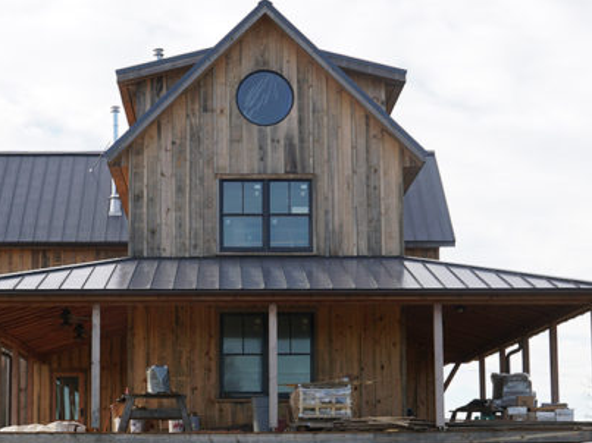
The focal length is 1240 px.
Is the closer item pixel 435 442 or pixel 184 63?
pixel 435 442

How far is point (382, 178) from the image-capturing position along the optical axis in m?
24.6

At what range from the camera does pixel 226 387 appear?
23.1 metres

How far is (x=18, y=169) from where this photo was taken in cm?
3591

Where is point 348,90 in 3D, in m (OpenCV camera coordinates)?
(1.04, -2.59, 24.42)

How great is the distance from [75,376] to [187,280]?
11.3 metres

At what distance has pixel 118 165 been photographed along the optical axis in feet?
80.5

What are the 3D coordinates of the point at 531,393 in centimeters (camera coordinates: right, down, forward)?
(430, 316, 2287)

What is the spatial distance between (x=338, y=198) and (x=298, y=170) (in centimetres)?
96

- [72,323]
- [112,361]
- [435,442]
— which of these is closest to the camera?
[435,442]

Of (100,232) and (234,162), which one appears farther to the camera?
(100,232)

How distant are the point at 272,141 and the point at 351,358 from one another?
4.60 meters

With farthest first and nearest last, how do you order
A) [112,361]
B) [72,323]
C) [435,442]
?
[112,361]
[72,323]
[435,442]

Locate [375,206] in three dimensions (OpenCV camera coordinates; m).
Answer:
(1.56, -0.30, 24.53)

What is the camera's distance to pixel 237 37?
24.4 metres

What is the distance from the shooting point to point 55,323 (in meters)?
25.6

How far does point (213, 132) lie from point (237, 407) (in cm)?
548

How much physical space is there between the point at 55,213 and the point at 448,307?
1415cm

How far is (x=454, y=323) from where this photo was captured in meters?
26.0

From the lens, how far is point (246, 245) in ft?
79.4

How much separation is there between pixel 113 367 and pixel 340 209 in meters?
9.06

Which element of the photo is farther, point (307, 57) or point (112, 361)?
point (112, 361)

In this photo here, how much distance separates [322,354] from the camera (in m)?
23.3
